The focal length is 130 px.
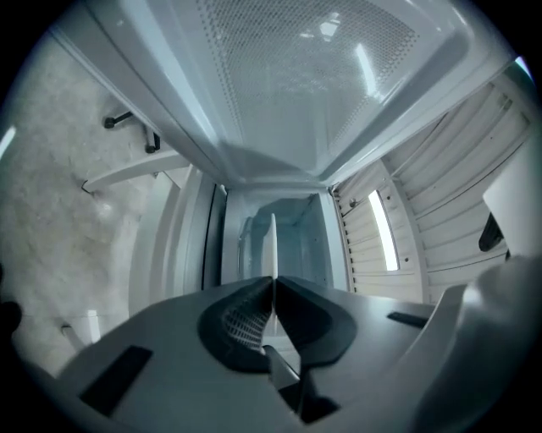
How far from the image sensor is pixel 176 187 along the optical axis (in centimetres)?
34.5

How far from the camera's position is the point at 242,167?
193 millimetres

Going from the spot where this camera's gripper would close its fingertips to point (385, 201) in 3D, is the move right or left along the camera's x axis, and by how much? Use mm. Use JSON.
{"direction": "right", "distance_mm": 1799}

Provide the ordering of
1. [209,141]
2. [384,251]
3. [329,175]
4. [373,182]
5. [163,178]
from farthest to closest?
[373,182], [384,251], [163,178], [329,175], [209,141]

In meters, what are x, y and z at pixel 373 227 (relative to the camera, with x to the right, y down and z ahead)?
(1.772, 0.258, 1.917)

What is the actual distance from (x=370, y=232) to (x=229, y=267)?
2.567 metres

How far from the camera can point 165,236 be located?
304mm

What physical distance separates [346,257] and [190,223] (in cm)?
325.1

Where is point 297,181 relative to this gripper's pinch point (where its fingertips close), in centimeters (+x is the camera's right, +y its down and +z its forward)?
(3.9, -11.4, 12.5)

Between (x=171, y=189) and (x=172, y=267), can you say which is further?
(x=171, y=189)

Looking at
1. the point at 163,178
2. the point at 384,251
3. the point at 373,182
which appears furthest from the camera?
the point at 373,182

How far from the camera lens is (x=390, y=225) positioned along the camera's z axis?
1530 millimetres

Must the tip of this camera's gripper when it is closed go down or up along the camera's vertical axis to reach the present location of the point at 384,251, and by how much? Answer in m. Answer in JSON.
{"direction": "down", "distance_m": 0.436}

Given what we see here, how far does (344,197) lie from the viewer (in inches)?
114.90

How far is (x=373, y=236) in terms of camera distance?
1.877m

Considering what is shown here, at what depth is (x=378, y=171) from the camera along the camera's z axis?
1797 mm

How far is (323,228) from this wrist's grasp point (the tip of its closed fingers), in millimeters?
173

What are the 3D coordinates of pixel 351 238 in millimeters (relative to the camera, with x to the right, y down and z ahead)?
(1744, 548, 2537)

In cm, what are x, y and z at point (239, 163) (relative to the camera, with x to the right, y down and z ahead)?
(-5.1, -7.5, 18.1)

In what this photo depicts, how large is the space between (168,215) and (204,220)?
0.217 m

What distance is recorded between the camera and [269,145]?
14.2 centimetres

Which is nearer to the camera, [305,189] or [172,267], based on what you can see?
[172,267]

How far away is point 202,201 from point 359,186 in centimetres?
291.7

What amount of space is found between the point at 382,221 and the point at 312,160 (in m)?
1.859

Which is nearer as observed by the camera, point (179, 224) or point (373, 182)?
point (179, 224)

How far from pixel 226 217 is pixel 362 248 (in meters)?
2.752

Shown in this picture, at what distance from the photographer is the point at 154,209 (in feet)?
0.898
